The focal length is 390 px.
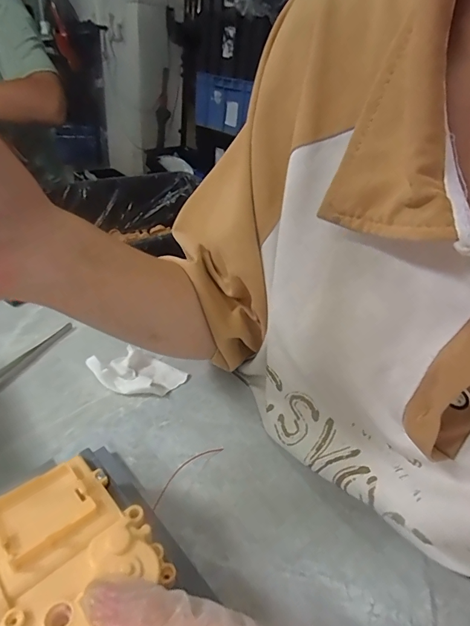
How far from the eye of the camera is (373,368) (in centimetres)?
20.0

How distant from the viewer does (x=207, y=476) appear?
277mm

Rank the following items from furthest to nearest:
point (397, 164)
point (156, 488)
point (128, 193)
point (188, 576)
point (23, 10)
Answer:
point (128, 193), point (23, 10), point (156, 488), point (188, 576), point (397, 164)

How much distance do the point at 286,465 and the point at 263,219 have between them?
0.593 ft

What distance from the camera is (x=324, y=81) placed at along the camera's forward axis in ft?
0.633

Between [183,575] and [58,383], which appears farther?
[58,383]

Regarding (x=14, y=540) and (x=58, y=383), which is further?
(x=58, y=383)

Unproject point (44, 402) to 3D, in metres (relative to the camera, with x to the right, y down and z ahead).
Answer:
(-0.157, 0.074, 0.319)

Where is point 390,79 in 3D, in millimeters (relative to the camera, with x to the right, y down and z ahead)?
(69, -104, 173)

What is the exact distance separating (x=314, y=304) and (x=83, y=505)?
16.3 centimetres

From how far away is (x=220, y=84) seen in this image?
173.7 cm

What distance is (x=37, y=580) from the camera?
0.168m

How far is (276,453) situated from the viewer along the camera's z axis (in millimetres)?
298

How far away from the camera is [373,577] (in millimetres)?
233

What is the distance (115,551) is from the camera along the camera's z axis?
17.1cm

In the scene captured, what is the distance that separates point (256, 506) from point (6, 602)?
15.0cm

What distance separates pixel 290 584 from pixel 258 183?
0.239 meters

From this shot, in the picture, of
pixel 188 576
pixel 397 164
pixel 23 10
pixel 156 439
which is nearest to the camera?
pixel 397 164

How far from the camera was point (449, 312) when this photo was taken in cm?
16.8

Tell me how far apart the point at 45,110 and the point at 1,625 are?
964mm

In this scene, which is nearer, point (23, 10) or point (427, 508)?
point (427, 508)

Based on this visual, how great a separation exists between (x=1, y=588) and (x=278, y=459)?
18.6cm

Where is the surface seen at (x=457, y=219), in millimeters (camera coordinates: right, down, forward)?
(83, -35, 144)
